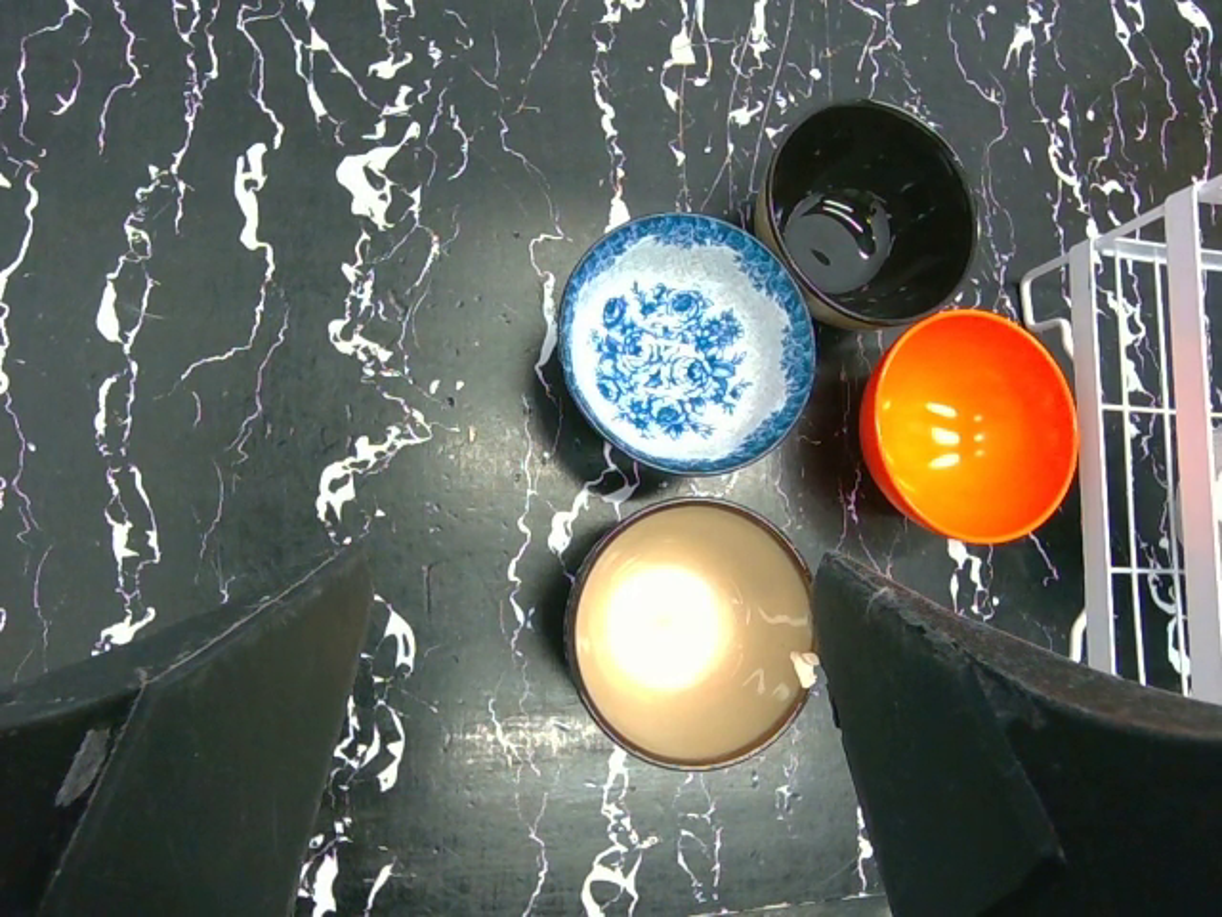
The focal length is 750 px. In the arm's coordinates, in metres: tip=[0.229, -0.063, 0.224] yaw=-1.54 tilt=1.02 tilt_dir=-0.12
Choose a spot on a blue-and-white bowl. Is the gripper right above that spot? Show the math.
Blue-and-white bowl: pixel (684, 323)
Spot straight below the gripper: (491, 559)
Offset right in the picture ≈ 0.091 m
Offset up in the picture ≈ 0.117 m
Picture right, in the arm's axes = (cos(yaw), sin(yaw)) = (cos(-1.54), sin(-1.54)) = (0.031, -1.000)
Picture up, in the arm's axes = (-sin(yaw), cos(yaw)) = (1.000, 0.031)
Move = offset right * picture right + offset up * picture up = 0.091 * (0.031, -1.000) + 0.117 * (1.000, 0.031) = (0.120, -0.087) m
Target = tip + move = (0.229, -0.063) + (0.120, -0.087) = (0.349, -0.150) m
Distance to move = sqrt(0.120^2 + (-0.087)^2) = 0.148 m
Lined up (within 0.02 m)? 0.148 >= 0.02, so no
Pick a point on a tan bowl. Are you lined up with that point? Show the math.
Tan bowl: pixel (690, 625)
Spot straight below the gripper: (491, 559)
Offset right in the picture ≈ 0.094 m
Offset up in the picture ≈ -0.031 m
Picture right, in the arm's axes = (cos(yaw), sin(yaw)) = (cos(-1.54), sin(-1.54)) = (0.031, -1.000)
Picture up, in the arm's axes = (-sin(yaw), cos(yaw)) = (1.000, 0.031)
Move = offset right * picture right + offset up * picture up = 0.094 * (0.031, -1.000) + (-0.031) * (1.000, 0.031) = (-0.028, -0.095) m
Target = tip + move = (0.229, -0.063) + (-0.028, -0.095) = (0.201, -0.158) m
Distance to move = sqrt((-0.028)^2 + (-0.095)^2) = 0.099 m
Lined up (within 0.02 m)? 0.099 >= 0.02, so no
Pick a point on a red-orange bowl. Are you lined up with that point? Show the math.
Red-orange bowl: pixel (969, 419)
Spot straight below the gripper: (491, 559)
Offset right in the picture ≈ 0.243 m
Offset up in the picture ≈ 0.074 m
Picture right, in the arm's axes = (cos(yaw), sin(yaw)) = (cos(-1.54), sin(-1.54)) = (0.031, -1.000)
Picture up, in the arm's axes = (-sin(yaw), cos(yaw)) = (1.000, 0.031)
Move = offset right * picture right + offset up * picture up = 0.243 * (0.031, -1.000) + 0.074 * (1.000, 0.031) = (0.082, -0.241) m
Target = tip + move = (0.229, -0.063) + (0.082, -0.241) = (0.311, -0.304) m
Distance to move = sqrt(0.082^2 + (-0.241)^2) = 0.255 m
Lined up (within 0.02 m)? 0.255 >= 0.02, so no
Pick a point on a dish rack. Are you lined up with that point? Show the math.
Dish rack: pixel (1127, 415)
Spot straight below the gripper: (491, 559)
Offset right in the picture ≈ 0.367 m
Offset up in the picture ≈ 0.085 m
Picture right, in the arm's axes = (cos(yaw), sin(yaw)) = (cos(-1.54), sin(-1.54)) = (0.031, -1.000)
Picture up, in the arm's axes = (-sin(yaw), cos(yaw)) = (1.000, 0.031)
Move = offset right * picture right + offset up * picture up = 0.367 * (0.031, -1.000) + 0.085 * (1.000, 0.031) = (0.096, -0.364) m
Target = tip + move = (0.229, -0.063) + (0.096, -0.364) = (0.325, -0.427) m
Distance to move = sqrt(0.096^2 + (-0.364)^2) = 0.376 m
Lined up (within 0.02 m)? 0.376 >= 0.02, so no
